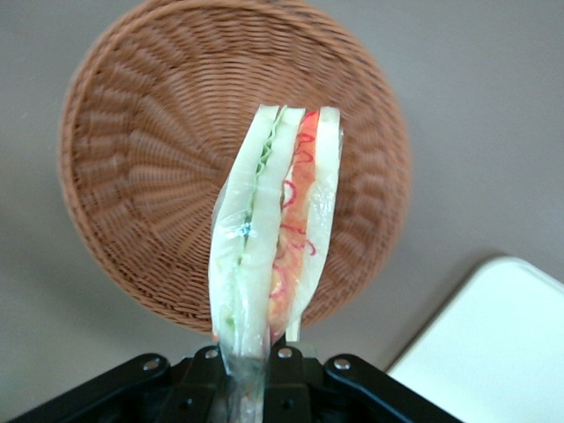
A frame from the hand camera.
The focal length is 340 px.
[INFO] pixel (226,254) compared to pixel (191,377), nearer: Pixel (191,377).
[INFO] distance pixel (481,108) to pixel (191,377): 31.8 centimeters.
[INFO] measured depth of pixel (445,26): 28.6 centimeters.
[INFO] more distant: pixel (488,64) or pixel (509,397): Pixel (509,397).
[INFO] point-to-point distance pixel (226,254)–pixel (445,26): 27.9 centimeters.
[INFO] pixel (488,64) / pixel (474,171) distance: 9.2 centimeters.
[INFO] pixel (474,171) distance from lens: 31.6 centimeters.
